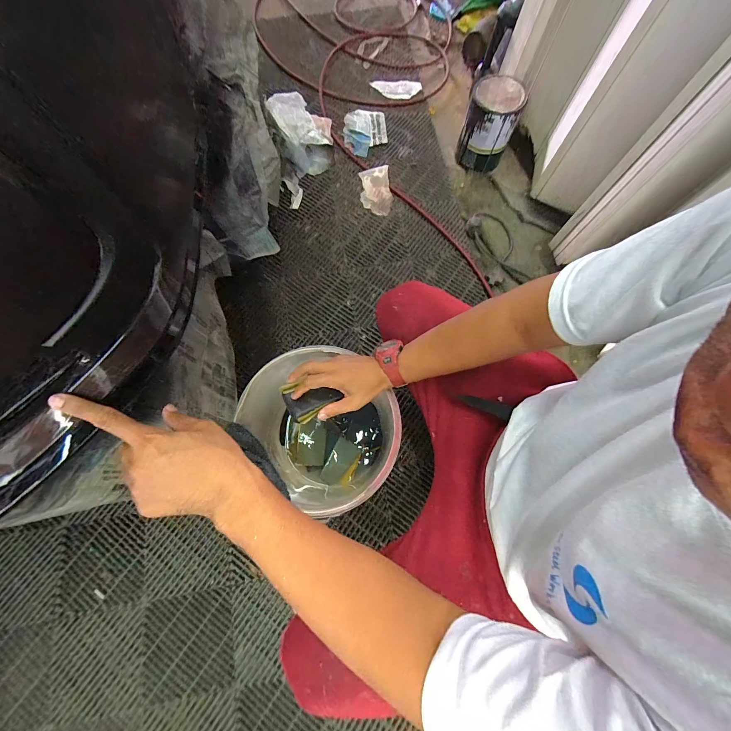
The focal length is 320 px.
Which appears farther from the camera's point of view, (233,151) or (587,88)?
(587,88)

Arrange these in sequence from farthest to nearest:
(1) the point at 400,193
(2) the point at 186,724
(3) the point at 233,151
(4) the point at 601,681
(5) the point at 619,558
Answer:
(1) the point at 400,193, (2) the point at 186,724, (3) the point at 233,151, (5) the point at 619,558, (4) the point at 601,681

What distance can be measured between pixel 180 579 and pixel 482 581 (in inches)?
29.10

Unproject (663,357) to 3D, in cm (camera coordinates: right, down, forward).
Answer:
(22.5, -0.6, 23.8)

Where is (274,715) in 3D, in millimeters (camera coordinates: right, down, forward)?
(-200, 771, 695)

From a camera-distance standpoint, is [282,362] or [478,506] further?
[282,362]

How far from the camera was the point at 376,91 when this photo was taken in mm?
1172

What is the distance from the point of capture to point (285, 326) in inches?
36.86

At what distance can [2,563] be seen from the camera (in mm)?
760

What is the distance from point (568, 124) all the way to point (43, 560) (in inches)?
66.54

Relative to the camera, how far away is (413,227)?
1.03 m

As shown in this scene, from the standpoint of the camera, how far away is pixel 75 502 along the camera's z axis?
509mm

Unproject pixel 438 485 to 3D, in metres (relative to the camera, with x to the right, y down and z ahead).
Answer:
(0.113, 0.186, 0.489)

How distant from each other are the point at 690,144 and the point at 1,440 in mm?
1060

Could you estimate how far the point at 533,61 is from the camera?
2.879 feet

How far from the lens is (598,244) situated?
807mm

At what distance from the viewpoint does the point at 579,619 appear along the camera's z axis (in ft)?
0.76

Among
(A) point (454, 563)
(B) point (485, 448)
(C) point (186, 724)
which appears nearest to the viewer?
(A) point (454, 563)

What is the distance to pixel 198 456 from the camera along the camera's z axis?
1.026ft

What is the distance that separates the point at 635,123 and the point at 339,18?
1.22 m

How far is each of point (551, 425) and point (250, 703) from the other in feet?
2.93

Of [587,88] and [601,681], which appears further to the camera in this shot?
[587,88]

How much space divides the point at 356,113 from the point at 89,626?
1.67 metres
